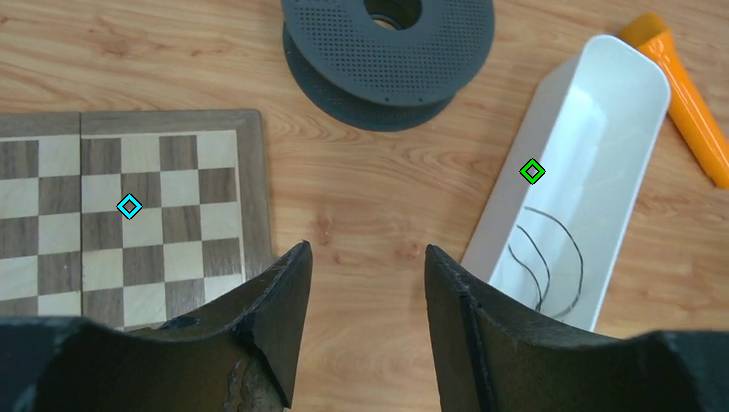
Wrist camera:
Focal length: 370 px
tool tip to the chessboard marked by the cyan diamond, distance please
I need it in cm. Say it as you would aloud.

twenty-five centimetres

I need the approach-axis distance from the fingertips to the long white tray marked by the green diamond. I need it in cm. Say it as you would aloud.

fifteen centimetres

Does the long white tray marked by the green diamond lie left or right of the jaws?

right

